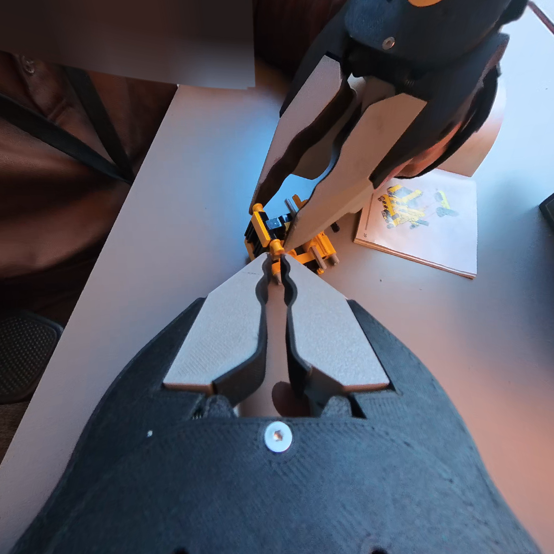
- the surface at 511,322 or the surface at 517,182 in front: The surface at 511,322
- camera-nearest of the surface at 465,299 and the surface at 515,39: The surface at 465,299
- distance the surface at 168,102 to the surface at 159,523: 36.6 cm
